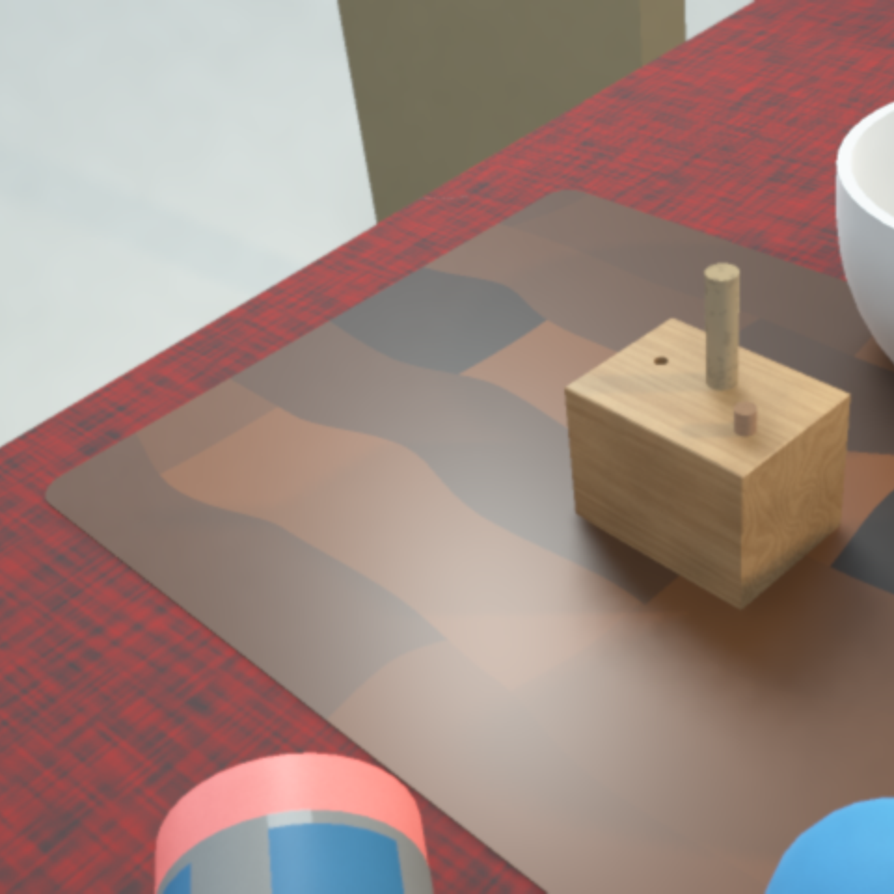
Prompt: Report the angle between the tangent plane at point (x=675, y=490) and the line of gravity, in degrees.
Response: 0°

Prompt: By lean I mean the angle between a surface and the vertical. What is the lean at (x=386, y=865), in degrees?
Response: 42°

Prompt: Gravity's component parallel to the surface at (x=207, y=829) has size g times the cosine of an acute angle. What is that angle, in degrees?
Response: 65°

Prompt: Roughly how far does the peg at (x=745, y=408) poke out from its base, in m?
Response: 0.007m

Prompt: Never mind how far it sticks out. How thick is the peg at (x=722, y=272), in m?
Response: 0.009m

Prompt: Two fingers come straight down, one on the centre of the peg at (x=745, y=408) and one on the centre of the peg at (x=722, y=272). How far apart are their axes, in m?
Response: 0.024m

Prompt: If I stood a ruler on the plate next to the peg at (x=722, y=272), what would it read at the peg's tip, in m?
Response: 0.037m

